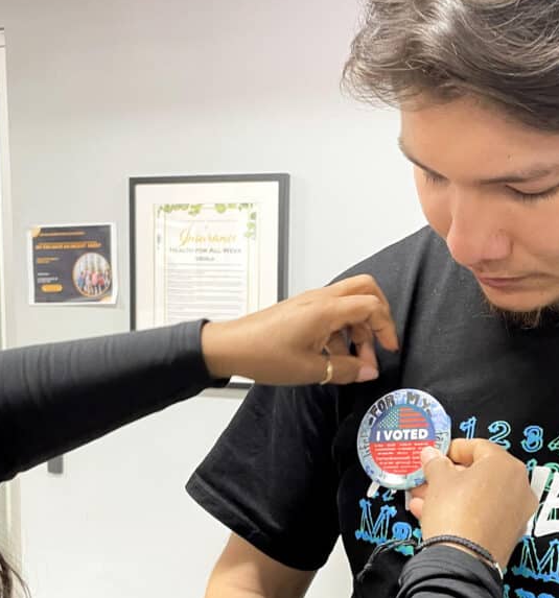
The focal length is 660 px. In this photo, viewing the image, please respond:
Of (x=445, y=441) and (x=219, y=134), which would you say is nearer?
(x=445, y=441)

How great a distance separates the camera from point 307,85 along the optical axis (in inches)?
57.0

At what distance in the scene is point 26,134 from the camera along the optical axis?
1.65 m

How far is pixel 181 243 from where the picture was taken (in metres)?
1.55

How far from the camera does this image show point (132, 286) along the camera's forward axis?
159 cm

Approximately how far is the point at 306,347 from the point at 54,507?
1.31 meters

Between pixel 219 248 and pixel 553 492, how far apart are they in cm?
101

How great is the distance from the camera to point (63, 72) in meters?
1.61

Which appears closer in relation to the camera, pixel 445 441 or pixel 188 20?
pixel 445 441

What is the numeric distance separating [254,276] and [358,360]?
2.60ft

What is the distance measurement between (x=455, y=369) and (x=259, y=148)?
0.91 m

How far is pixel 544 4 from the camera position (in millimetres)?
521

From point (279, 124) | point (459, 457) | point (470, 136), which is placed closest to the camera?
point (470, 136)

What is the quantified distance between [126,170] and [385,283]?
975mm

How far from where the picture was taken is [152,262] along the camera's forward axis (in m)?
1.57

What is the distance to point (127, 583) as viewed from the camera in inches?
66.1

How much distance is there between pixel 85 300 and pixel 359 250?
70 centimetres

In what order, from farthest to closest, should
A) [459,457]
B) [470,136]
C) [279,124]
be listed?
1. [279,124]
2. [459,457]
3. [470,136]

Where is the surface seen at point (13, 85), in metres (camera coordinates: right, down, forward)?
(-0.67, -0.54, 1.65)

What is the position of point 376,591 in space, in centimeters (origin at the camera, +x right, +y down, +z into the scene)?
(11, 32, 72)

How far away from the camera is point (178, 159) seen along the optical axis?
155 cm

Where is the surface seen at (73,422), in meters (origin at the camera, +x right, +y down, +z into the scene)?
(-0.18, 0.11, 0.58)
